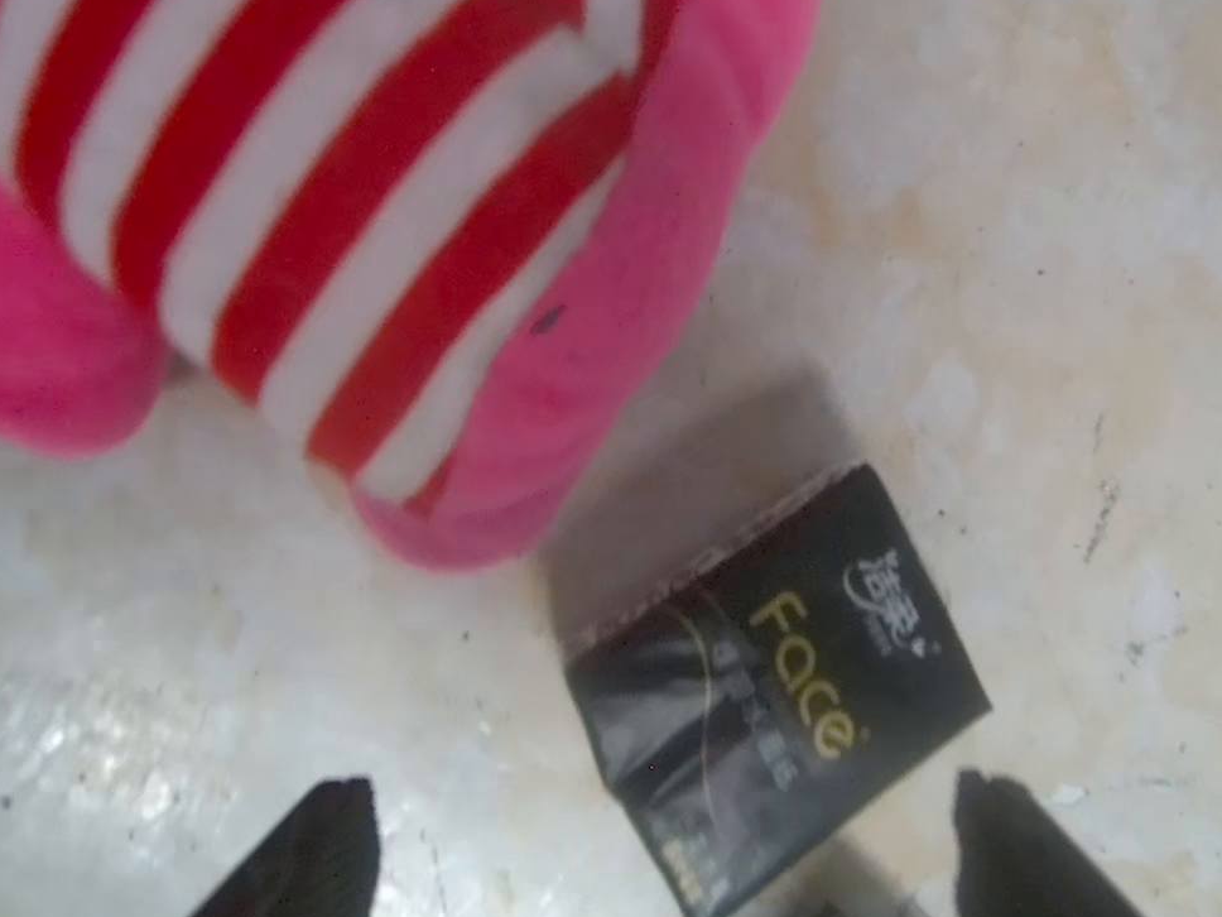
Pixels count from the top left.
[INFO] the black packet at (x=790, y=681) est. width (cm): 6.1
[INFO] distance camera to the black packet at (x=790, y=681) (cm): 13.7
